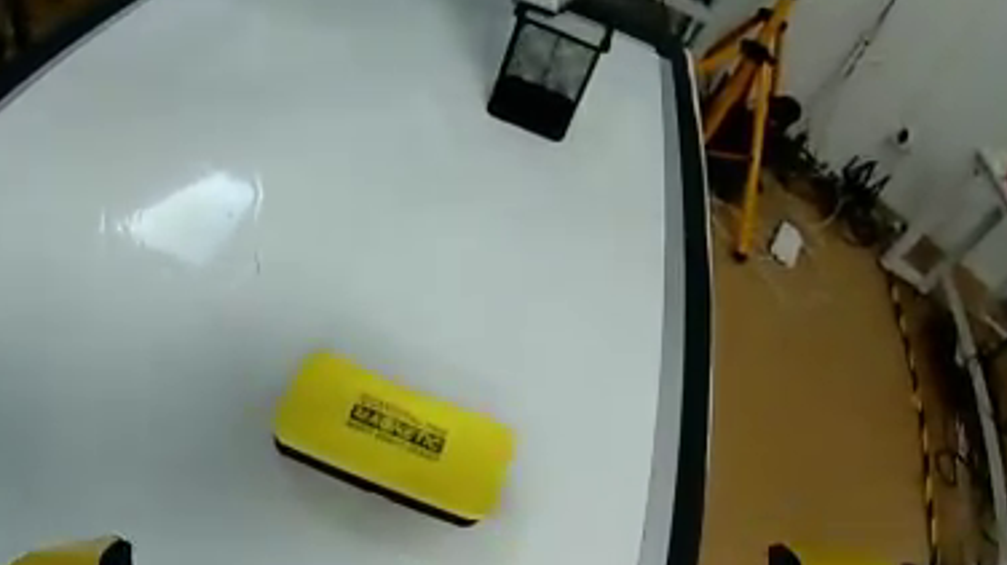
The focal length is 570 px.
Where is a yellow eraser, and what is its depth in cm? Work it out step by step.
Location: (403, 443)
Edges: (284, 394), (502, 484)
Size in the image = √((502 - 284)² + (484 - 394)²) = 236 px
Real size ≈ 11.0 cm
Depth = focal length · real size / size in the image = 570 · 11.0 / 236 = 26.6 cm
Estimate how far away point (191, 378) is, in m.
0.273
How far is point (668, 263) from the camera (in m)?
0.408
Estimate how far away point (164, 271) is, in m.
0.306
